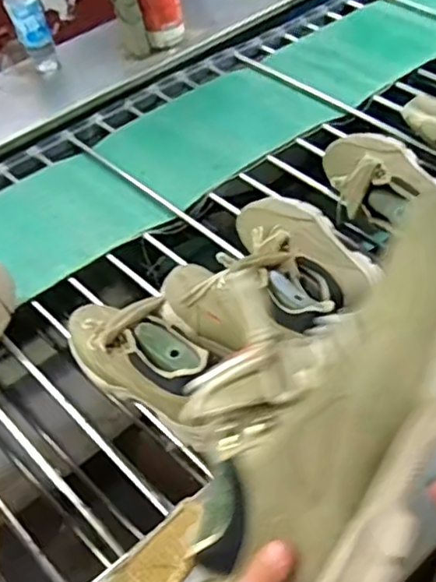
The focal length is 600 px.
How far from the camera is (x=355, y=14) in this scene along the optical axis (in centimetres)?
167.6

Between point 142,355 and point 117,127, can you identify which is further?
point 117,127

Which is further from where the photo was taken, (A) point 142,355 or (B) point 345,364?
(A) point 142,355

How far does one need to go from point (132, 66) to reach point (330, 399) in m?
1.381

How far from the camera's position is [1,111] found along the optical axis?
1486 mm

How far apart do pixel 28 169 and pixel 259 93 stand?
0.504 metres

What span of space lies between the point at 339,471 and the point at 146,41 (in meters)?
1.336

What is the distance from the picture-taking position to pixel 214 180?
1.224 meters

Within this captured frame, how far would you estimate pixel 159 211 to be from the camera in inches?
45.40

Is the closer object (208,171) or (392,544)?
(392,544)

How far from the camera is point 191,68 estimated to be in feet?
5.028

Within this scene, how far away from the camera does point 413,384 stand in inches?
12.74

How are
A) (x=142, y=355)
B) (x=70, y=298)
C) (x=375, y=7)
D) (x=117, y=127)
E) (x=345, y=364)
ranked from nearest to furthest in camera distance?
(x=345, y=364)
(x=142, y=355)
(x=70, y=298)
(x=117, y=127)
(x=375, y=7)

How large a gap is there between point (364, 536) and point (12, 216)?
40.28 inches

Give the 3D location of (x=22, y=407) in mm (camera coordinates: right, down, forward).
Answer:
(-400, 256, 1310)

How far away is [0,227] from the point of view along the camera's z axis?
120.3cm

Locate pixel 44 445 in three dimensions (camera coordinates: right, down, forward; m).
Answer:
(-0.339, 0.315, 1.217)

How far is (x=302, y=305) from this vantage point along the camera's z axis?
0.753 meters

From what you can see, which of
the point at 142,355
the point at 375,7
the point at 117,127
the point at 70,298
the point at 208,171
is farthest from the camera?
the point at 375,7

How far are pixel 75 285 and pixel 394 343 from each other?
2.608ft

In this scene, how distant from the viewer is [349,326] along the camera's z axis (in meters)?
0.339

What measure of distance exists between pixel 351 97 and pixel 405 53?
279mm

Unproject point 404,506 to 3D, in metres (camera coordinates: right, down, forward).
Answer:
(0.115, 0.132, 0.339)
